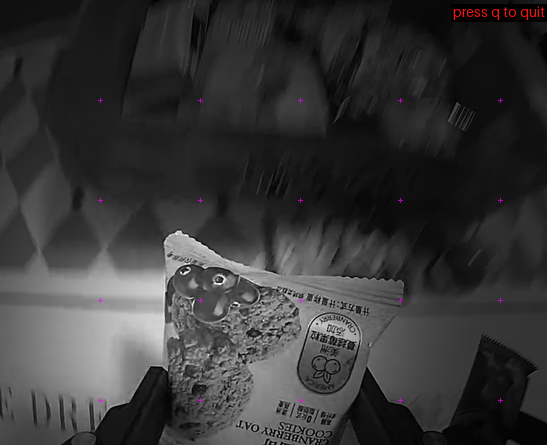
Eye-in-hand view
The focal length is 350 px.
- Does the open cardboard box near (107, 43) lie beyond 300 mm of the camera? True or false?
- false
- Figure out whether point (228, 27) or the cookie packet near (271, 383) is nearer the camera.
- Should be the cookie packet near (271, 383).
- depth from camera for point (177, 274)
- I'd say 104 mm.
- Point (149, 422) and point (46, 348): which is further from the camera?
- That would be point (46, 348).
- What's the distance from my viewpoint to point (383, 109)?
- Close to 260 mm.
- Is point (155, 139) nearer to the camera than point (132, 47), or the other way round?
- Point (155, 139), it seems.
